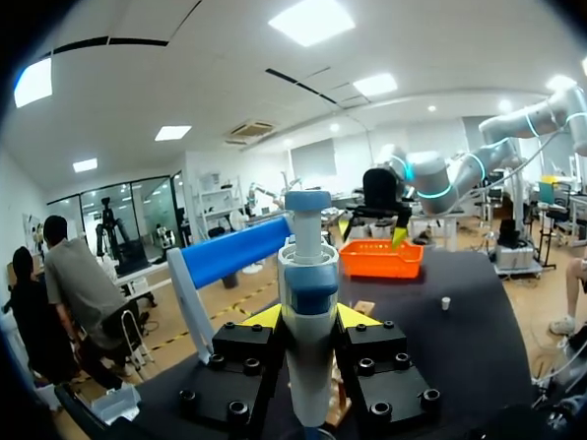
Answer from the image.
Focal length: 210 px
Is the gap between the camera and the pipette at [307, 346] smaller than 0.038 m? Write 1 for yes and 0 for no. 0
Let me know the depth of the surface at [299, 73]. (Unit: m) About 2.21 m.
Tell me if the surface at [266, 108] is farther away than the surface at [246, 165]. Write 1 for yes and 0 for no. 0
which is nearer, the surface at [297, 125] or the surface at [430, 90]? Closer: the surface at [430, 90]
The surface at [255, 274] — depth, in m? I'd say 3.01 m.
